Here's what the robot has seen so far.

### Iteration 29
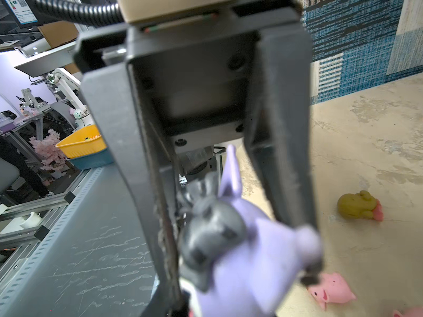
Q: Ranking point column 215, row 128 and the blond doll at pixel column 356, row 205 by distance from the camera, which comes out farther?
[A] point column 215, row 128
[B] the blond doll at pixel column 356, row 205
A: [B] the blond doll at pixel column 356, row 205
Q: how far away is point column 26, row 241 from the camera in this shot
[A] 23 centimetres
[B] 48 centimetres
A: [B] 48 centimetres
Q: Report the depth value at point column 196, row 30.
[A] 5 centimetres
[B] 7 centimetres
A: [B] 7 centimetres
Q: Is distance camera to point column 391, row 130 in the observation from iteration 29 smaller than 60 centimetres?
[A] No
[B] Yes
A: [B] Yes

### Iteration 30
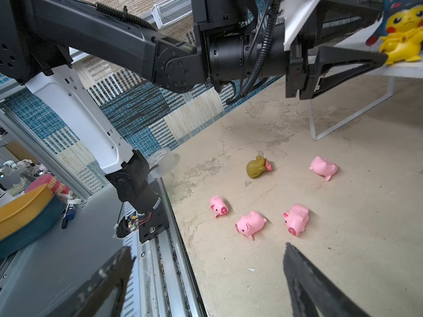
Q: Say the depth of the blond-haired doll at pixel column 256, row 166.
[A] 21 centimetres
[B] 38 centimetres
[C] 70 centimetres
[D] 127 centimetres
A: [B] 38 centimetres
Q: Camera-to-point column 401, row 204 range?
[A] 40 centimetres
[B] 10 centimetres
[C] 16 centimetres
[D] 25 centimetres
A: [D] 25 centimetres
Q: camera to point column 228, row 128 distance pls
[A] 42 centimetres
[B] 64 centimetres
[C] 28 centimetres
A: [B] 64 centimetres

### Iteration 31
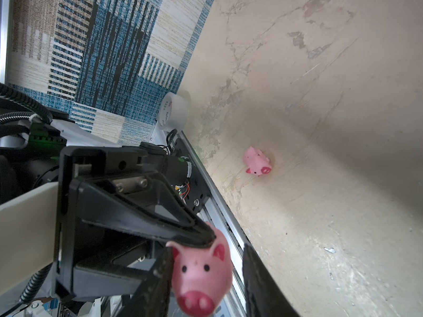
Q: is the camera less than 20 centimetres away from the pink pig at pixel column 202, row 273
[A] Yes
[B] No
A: [A] Yes
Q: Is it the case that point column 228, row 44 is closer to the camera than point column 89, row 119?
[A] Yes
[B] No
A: [A] Yes
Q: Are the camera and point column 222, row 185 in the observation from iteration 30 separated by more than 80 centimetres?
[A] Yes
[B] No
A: [B] No
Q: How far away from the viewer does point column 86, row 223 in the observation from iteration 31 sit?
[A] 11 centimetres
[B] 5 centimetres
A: [A] 11 centimetres
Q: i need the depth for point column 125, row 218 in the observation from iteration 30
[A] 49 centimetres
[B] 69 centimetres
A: [A] 49 centimetres
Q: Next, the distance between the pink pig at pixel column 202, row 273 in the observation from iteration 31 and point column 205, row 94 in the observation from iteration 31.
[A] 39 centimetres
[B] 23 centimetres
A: [A] 39 centimetres
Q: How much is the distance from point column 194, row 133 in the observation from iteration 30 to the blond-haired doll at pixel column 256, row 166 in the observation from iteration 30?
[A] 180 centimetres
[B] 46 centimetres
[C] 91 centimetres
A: [B] 46 centimetres
